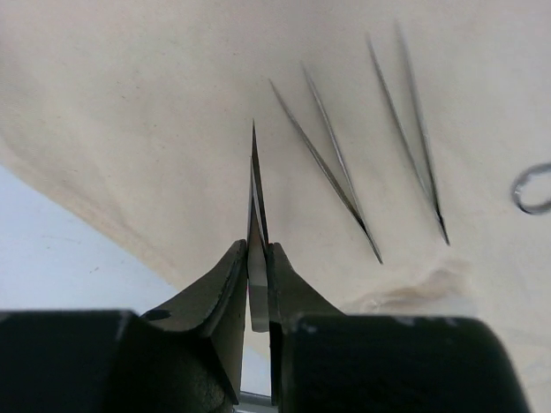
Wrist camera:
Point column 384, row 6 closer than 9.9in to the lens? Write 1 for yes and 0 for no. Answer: 1
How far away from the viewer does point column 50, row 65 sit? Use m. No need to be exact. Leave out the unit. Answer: 0.15
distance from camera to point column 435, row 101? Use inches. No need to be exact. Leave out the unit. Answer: 6
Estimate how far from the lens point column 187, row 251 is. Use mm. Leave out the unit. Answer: 220
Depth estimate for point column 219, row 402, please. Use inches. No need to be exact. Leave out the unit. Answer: 3
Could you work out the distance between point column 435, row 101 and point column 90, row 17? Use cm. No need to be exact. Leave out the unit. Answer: 16
